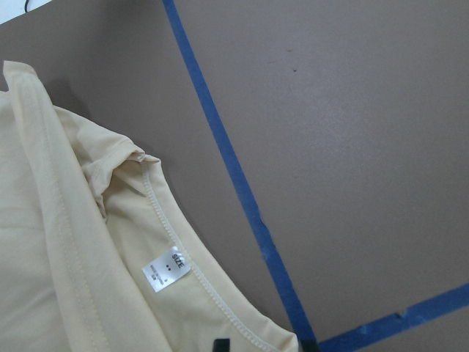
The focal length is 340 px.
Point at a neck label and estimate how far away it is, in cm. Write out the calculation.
Location: (166, 270)
Opposite edges: (148, 281), (183, 258)
Span in the image = sqrt((183 - 148)^2 + (281 - 258)^2) = 42 px
Real span ≈ 2.7 cm
Depth = focal length * real span / span in the image = 340 * 2.7 / 42 = 21.9 cm
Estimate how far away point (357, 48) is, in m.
0.27
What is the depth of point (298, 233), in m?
0.22
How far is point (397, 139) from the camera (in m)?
0.23
